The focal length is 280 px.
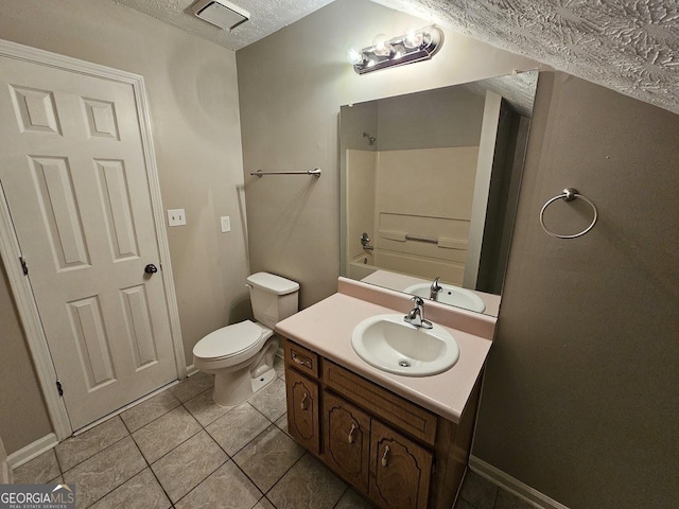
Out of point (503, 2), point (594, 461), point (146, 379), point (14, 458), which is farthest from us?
point (146, 379)

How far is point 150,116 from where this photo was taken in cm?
166

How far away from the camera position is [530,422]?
3.97 ft

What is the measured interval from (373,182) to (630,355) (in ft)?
4.01

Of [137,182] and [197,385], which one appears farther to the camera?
[197,385]

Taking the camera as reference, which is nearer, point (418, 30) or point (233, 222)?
point (418, 30)

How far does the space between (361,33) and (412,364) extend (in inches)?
62.5

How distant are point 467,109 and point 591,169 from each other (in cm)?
50

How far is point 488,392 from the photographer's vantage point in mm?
1300

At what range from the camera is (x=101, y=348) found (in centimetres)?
165

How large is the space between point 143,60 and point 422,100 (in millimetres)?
1601

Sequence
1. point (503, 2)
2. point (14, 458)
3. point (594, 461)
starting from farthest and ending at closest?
1. point (14, 458)
2. point (594, 461)
3. point (503, 2)

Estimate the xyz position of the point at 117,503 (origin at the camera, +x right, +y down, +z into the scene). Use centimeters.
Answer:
(-101, 113, 126)

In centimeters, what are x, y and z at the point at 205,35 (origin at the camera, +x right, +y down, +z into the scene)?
(-85, -139, 177)

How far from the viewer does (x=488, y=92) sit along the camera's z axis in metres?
1.11

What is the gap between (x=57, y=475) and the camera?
1.38 metres

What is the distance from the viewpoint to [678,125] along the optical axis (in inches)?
31.8

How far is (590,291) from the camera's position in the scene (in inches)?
39.4

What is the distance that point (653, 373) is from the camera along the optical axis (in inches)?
37.3

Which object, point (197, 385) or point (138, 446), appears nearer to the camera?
point (138, 446)

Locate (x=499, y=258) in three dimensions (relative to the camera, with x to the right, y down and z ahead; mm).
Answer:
(676, 16, 1177)

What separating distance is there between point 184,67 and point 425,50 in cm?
151

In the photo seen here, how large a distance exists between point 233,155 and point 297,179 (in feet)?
2.06
